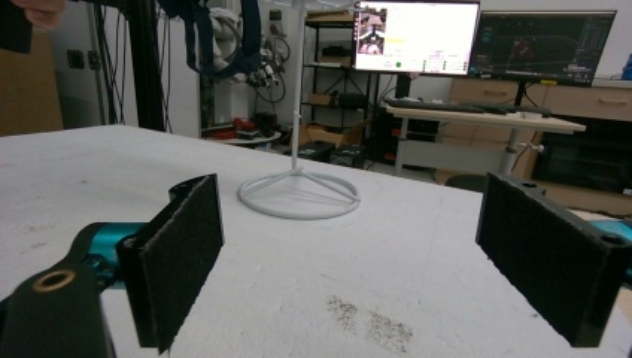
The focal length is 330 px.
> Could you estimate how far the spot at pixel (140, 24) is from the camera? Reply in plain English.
That's 1.36 meters.
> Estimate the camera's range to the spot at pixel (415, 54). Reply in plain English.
About 1.67 meters.
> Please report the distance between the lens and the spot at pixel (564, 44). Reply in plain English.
It's about 1.49 meters away.
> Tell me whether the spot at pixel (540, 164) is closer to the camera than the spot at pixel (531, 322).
no
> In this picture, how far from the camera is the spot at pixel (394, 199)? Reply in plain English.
It's roughly 0.37 meters from the lens.
